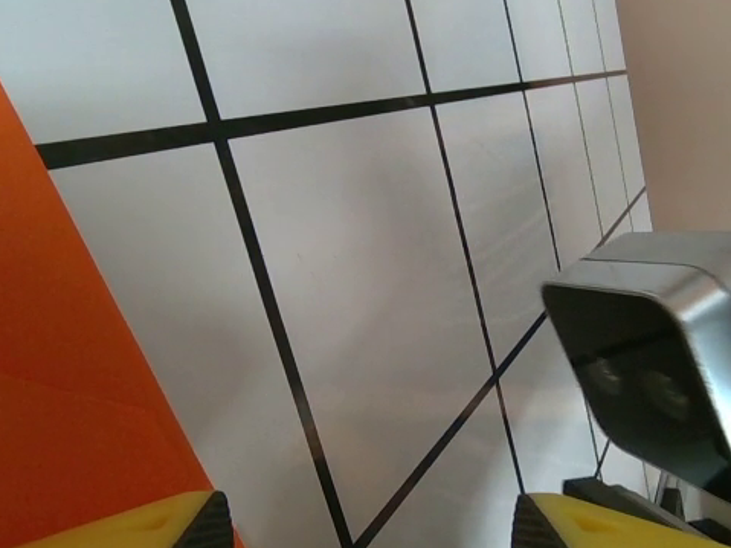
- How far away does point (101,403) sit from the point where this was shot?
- Roughly 9.2 centimeters
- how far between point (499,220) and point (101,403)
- Roughly 18.0 centimeters
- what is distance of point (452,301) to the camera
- Roughly 19.9 centimeters
